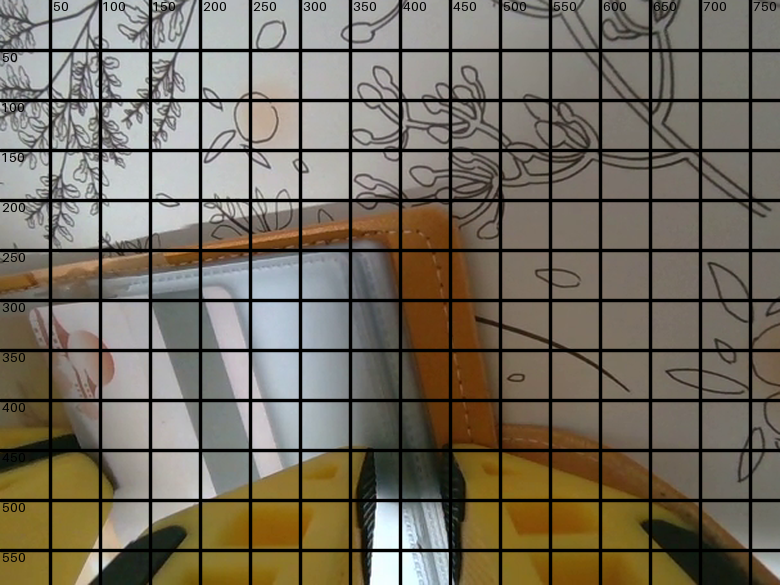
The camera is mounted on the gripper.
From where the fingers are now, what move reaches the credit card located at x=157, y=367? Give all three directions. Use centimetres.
left: 5.3 centimeters / up: 1.1 centimeters / forward: 1.7 centimeters

